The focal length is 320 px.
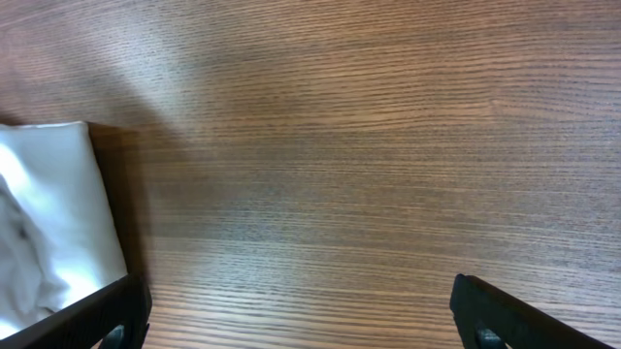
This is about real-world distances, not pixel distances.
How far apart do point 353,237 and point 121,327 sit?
166mm

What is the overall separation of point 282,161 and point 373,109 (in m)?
0.072

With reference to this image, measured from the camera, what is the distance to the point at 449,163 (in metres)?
0.199

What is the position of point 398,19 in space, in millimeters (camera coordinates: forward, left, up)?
(187, -54, 92)

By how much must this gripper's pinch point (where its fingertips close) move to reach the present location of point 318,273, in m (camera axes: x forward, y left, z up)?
(0.143, -0.009, -0.041)

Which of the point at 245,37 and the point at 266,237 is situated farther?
the point at 266,237

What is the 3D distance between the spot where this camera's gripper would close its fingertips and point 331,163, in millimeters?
130

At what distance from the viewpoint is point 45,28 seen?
246 mm

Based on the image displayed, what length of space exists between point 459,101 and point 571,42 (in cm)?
6.2

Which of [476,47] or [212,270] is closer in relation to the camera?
[476,47]

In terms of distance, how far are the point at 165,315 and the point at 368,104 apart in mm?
255

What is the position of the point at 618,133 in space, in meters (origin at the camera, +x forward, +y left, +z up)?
(0.175, -0.174, 0.023)

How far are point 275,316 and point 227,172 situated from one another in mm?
124

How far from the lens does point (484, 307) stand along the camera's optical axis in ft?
0.259

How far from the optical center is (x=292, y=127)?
217mm

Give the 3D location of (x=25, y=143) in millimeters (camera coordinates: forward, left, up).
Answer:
(225, 204, 21)

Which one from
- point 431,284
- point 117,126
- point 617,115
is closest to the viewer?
point 617,115

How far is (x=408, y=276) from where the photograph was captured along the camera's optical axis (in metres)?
0.222

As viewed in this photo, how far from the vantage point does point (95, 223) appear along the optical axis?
0.803ft

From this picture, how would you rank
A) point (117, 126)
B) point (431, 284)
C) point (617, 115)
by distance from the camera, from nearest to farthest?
1. point (617, 115)
2. point (431, 284)
3. point (117, 126)

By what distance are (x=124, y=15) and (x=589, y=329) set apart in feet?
1.256

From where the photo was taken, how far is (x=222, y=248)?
0.253 meters

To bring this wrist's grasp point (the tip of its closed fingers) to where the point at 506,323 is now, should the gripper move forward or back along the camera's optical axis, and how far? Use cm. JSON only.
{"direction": "back", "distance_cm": 2.4}

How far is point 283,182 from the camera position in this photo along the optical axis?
0.747ft

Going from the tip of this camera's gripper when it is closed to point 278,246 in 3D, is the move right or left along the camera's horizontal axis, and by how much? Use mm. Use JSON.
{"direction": "left", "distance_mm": 22}

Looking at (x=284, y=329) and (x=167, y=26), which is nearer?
(x=167, y=26)

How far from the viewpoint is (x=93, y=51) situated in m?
0.240
